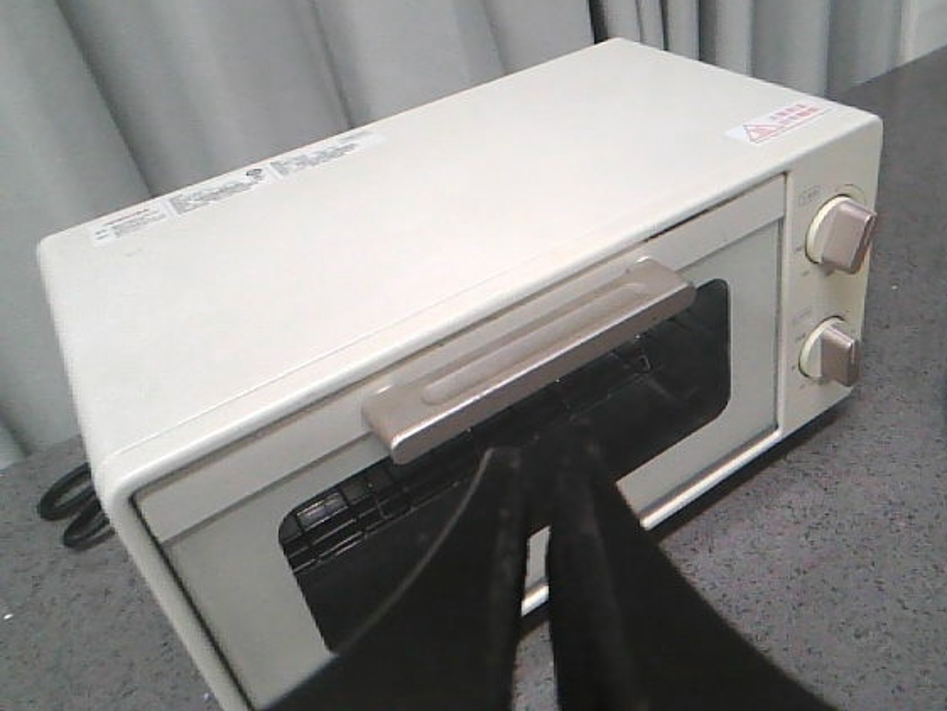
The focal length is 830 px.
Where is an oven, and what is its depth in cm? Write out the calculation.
Pixel: (610, 242)
Opposite edges: (99, 491), (873, 218)
Apparent size = √((873 − 99)² + (491 − 218)²) = 821 px
True size ≈ 33.4 cm
Distance = focal length × true size / apparent size = 830 × 33.4 / 821 = 33.8 cm
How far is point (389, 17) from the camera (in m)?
0.60
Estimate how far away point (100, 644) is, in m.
0.44
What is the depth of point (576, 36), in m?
0.73
